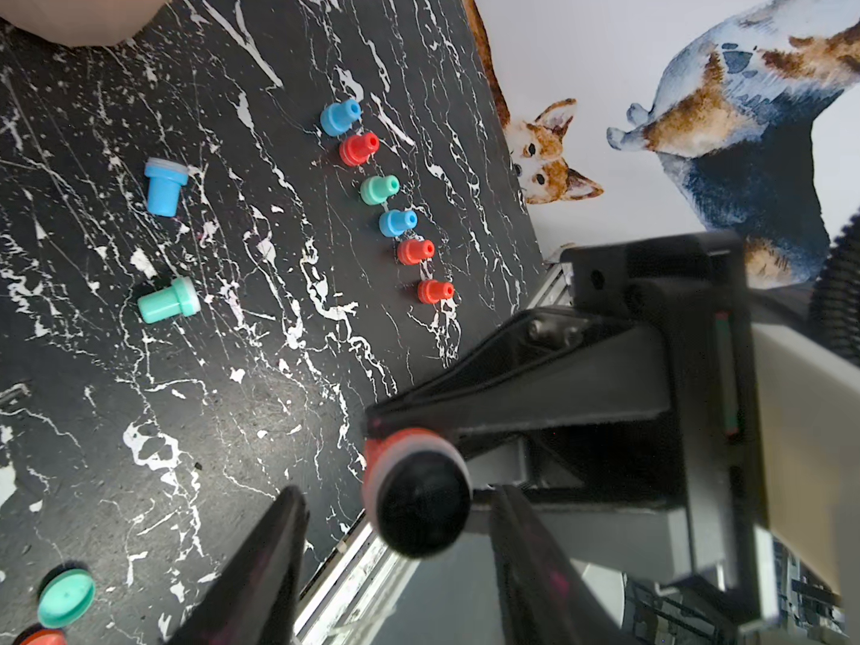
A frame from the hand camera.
Is 13 inches more than the distance from the fingertips to the teal stamp at (168, 301)? Return JSON. -> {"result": true}
How far ahead along the tool axis is the blue stamp at (162, 187) from the TCP, in inches? No need to be exact. Return JSON. -> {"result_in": 8}
Should you shift left or right to be lined up with the blue stamp at (162, 187)? Return JSON. -> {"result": "left"}
